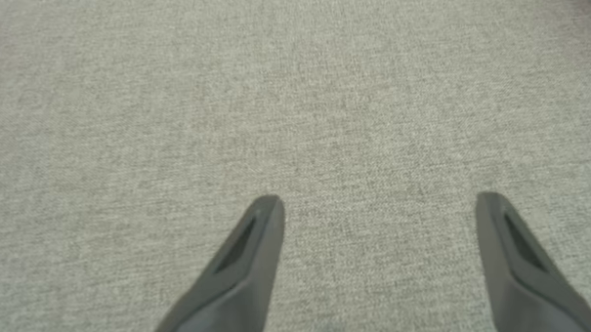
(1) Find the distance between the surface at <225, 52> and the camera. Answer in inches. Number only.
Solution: 8.8
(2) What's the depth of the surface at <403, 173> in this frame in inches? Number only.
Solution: 6.4
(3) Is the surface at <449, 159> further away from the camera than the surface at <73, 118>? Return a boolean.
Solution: False
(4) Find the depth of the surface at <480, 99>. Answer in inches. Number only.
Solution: 7.2
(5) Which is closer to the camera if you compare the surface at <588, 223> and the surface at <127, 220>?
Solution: surface at <588, 223>
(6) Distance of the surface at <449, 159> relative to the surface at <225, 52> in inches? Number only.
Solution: 4.5
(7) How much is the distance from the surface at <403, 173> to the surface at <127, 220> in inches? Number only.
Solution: 3.7
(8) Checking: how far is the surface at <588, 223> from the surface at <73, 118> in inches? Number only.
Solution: 7.8
